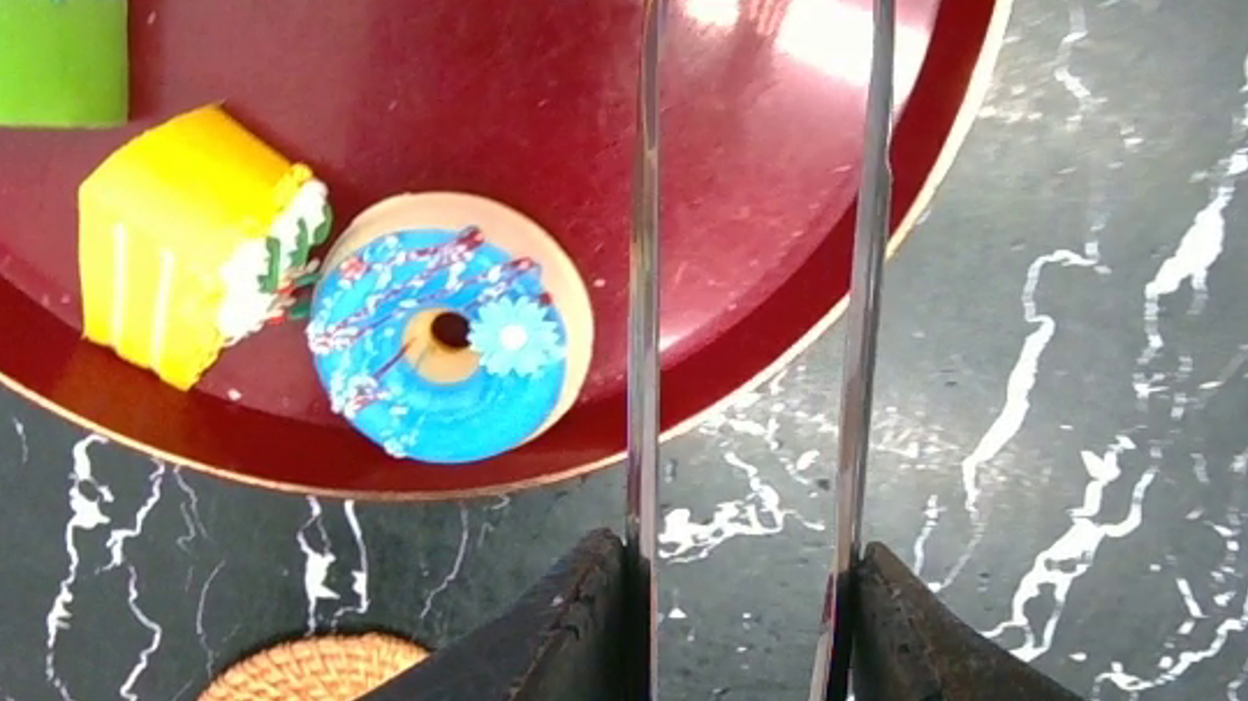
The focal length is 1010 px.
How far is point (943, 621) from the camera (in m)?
0.107
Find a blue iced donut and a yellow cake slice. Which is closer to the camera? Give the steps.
Blue iced donut: at (473, 357), depth ≈ 26.0 cm
Yellow cake slice: at (209, 218), depth ≈ 21.8 cm
Compare the depths: 21.8 < 26.0
Answer: yellow cake slice
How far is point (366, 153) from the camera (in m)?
0.255
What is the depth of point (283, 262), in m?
0.231
